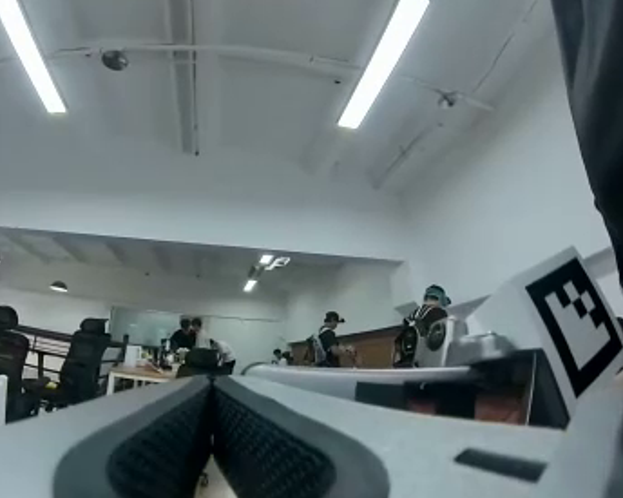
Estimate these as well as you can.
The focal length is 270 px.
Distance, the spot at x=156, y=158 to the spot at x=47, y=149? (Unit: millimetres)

About 1663 mm.

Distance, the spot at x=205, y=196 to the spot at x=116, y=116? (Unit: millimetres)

About 1559 mm.

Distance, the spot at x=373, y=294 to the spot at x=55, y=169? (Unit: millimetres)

About 5168 mm.

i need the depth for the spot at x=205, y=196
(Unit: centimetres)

About 304.1 cm.

